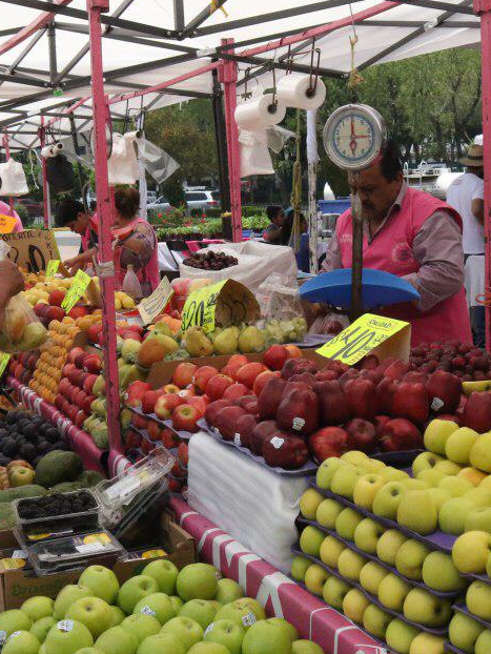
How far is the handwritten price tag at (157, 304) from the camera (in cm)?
511.3
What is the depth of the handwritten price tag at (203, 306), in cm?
447.3
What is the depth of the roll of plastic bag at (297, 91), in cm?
632.4
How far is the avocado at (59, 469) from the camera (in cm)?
418.0
